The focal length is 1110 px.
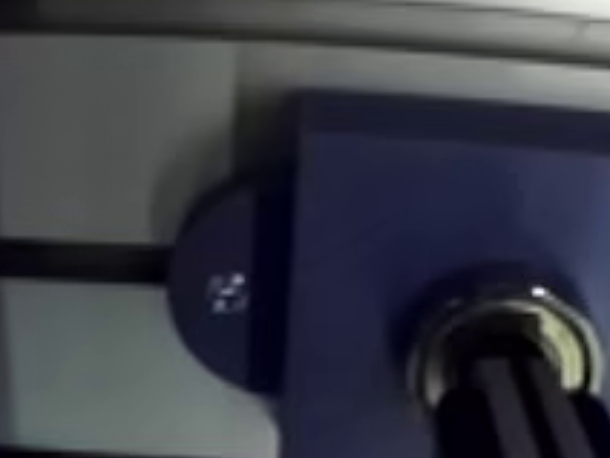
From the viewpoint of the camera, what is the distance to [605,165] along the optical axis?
179 millimetres

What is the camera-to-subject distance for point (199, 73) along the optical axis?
0.647 ft

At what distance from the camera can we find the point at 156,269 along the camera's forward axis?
21.8 centimetres

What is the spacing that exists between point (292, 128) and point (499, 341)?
5.5 centimetres

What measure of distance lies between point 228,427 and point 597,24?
110 millimetres

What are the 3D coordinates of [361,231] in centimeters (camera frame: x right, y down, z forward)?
(0.9, 0.0, 18.3)

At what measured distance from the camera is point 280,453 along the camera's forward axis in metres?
0.20

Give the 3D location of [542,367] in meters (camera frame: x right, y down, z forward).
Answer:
(0.037, 0.021, 0.168)

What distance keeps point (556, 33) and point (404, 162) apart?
45 millimetres

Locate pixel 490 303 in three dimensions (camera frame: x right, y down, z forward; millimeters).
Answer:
(31, 12, 181)

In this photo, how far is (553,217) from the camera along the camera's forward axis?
18.2 centimetres

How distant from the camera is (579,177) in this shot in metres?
0.18

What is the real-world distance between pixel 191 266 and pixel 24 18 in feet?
0.18

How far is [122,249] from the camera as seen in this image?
21.7cm

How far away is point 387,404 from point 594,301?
41 mm

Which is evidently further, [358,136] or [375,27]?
[375,27]

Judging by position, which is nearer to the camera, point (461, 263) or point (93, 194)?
point (461, 263)

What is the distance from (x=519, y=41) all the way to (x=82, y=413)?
4.58 inches

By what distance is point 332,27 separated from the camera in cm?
19.8

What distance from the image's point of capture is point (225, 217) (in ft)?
0.65
